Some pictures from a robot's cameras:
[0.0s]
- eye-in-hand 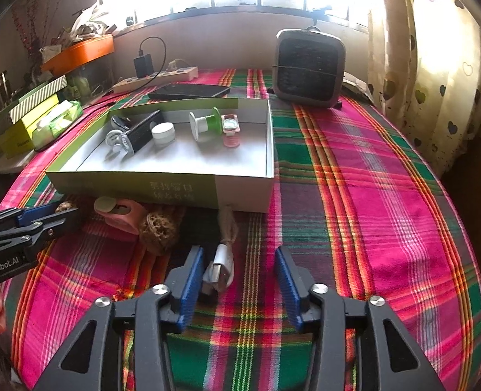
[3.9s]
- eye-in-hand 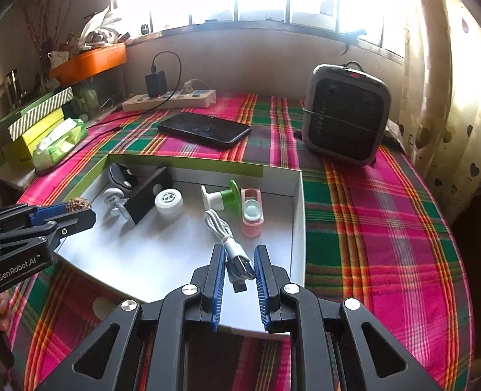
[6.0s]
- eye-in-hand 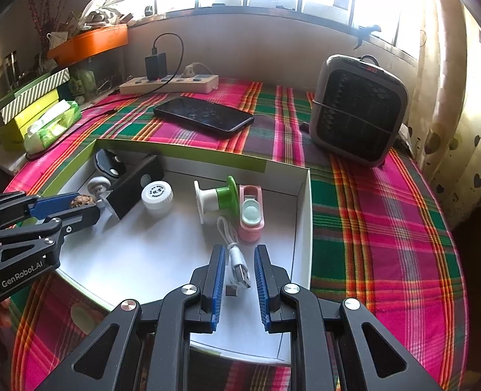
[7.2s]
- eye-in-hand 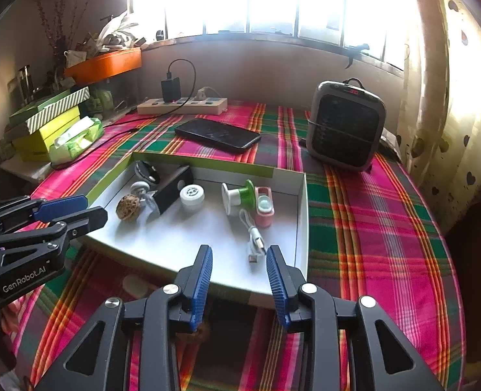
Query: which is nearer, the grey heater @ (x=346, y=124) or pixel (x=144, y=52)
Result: The grey heater @ (x=346, y=124) is closer to the camera.
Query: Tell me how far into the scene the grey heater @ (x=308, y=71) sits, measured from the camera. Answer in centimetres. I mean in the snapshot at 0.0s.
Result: About 25.3cm from the camera.
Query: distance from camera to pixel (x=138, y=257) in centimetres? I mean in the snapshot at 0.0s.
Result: It's about 12.4cm away.
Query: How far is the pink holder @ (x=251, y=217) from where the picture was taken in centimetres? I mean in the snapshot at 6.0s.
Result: Its depth is about 14.1cm.
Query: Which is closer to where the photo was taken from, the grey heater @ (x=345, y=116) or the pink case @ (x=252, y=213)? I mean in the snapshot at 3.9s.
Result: That's the pink case.
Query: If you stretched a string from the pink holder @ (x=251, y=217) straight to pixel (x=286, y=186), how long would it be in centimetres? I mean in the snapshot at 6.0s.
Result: About 5.7cm.
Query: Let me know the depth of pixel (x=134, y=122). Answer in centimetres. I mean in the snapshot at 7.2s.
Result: I'd say 44.4cm.
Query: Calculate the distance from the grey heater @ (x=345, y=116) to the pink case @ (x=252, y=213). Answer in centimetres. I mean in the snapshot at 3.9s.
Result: Somewhere around 17.9cm.
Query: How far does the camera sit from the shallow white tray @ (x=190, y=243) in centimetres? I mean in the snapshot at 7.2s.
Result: Roughly 18.9cm from the viewpoint.
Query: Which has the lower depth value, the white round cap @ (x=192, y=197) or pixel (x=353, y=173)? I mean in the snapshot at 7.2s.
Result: the white round cap @ (x=192, y=197)
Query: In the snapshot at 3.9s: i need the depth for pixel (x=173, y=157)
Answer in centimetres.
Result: It's about 20.3cm away.
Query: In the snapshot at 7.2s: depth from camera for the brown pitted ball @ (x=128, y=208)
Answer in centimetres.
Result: 18.9cm.
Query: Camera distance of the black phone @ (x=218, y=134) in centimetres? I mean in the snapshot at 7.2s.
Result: Somewhere near 34.6cm.
